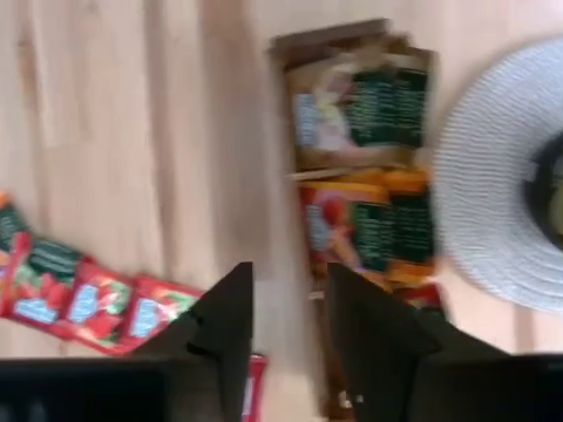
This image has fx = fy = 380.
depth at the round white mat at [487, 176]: 0.28m.
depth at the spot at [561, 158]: 0.22m.
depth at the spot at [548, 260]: 0.28m.
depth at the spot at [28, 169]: 0.29m.
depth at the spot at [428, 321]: 0.07m.
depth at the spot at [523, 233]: 0.28m.
